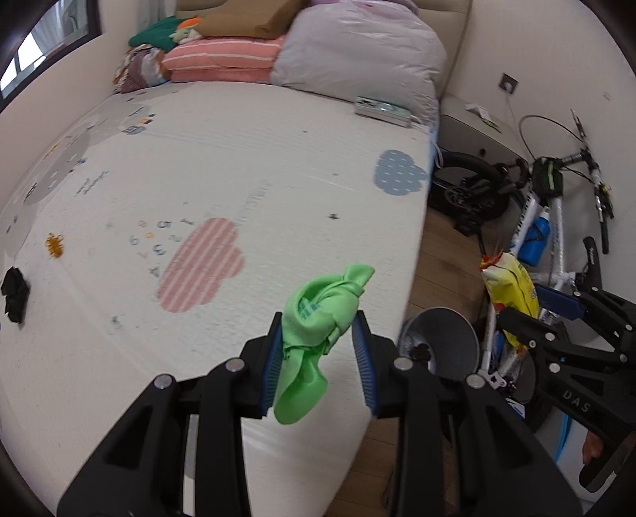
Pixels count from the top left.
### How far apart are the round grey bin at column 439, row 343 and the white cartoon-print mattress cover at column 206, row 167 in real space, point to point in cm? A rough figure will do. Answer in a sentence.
distance from the round grey bin at column 439, row 343 to the white cartoon-print mattress cover at column 206, row 167 is roughly 77cm

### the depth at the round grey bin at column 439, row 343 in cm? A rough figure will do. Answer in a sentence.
By my estimate, the round grey bin at column 439, row 343 is 66cm from the camera.

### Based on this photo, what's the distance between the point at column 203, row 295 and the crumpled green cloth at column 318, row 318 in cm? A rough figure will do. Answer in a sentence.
The vector from the point at column 203, row 295 to the crumpled green cloth at column 318, row 318 has a length of 24cm.

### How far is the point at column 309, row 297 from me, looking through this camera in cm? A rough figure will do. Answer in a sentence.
The point at column 309, row 297 is at a depth of 11cm.

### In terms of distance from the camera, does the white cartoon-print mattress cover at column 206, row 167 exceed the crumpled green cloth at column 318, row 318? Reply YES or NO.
YES

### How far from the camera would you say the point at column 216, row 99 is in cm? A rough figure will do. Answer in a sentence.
The point at column 216, row 99 appears at a camera distance of 58cm.

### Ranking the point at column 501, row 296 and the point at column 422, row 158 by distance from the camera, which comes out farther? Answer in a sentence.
In terms of distance to the camera, between the point at column 501, row 296 and the point at column 422, row 158 the larger belongs to the point at column 422, row 158.

